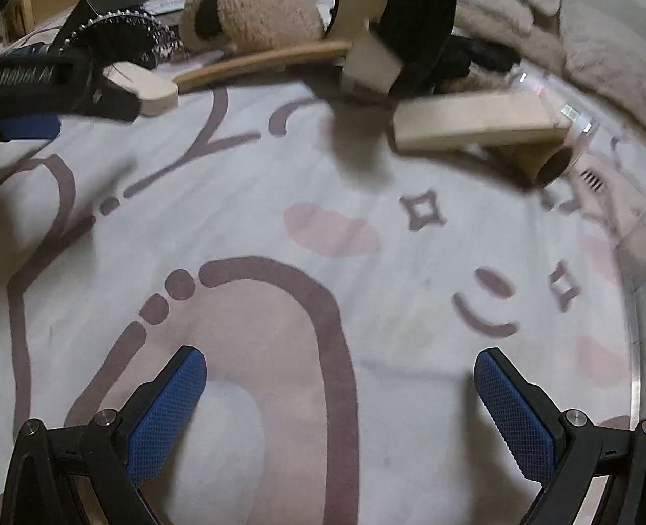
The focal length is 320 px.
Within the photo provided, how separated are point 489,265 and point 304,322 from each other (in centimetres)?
9.8

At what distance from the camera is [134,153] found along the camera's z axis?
6.58 inches

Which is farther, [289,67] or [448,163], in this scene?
[289,67]

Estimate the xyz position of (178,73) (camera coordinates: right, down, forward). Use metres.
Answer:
(-0.141, -0.180, 0.241)

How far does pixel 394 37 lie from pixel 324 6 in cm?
45.6

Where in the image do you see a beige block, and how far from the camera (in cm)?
[478,122], 16.7 cm

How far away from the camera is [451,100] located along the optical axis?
17.9cm

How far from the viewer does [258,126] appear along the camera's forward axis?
0.19m

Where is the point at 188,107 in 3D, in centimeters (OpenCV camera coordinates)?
(-10.3, -11.6, 20.3)

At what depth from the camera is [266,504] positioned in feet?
0.26

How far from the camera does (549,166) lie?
178 millimetres

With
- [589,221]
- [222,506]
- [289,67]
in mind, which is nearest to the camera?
[222,506]

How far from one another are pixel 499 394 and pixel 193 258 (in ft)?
0.42

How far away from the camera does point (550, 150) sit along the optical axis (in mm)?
163

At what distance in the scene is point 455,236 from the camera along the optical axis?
0.15 meters

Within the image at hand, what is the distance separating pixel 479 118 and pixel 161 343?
0.21 meters

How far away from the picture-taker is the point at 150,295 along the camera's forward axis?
0.380 ft

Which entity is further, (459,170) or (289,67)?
(289,67)
